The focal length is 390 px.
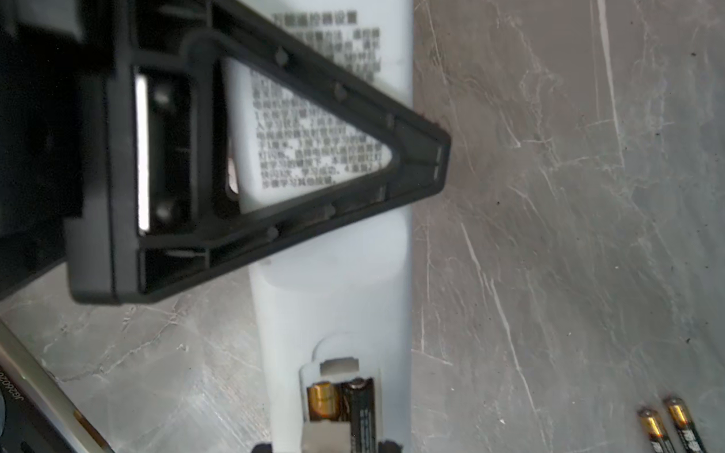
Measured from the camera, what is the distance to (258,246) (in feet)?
0.300

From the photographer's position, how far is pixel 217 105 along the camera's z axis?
9.8 centimetres

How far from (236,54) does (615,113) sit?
0.289m

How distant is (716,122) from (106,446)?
1.574 ft

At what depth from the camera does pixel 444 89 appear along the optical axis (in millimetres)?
292

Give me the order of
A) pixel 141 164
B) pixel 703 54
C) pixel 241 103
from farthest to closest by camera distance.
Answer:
pixel 703 54
pixel 241 103
pixel 141 164

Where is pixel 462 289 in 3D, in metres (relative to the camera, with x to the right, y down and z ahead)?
(0.067, 0.041, 0.271)

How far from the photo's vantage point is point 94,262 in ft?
0.247

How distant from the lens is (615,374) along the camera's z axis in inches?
10.24

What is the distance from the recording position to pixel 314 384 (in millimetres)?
115

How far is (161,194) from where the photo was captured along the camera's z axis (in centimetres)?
7.9

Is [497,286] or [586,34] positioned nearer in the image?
[497,286]

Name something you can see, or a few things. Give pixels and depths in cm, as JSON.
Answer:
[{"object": "remote control", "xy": [336, 290], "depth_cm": 11.1}, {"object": "marble table", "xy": [636, 147], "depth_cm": 28.1}]

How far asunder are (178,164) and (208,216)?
0.013 metres

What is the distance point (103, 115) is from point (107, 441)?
0.291 m

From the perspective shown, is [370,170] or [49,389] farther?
[49,389]

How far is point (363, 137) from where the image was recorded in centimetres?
10.0

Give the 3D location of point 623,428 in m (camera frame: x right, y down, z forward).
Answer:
(0.166, 0.121, 0.255)
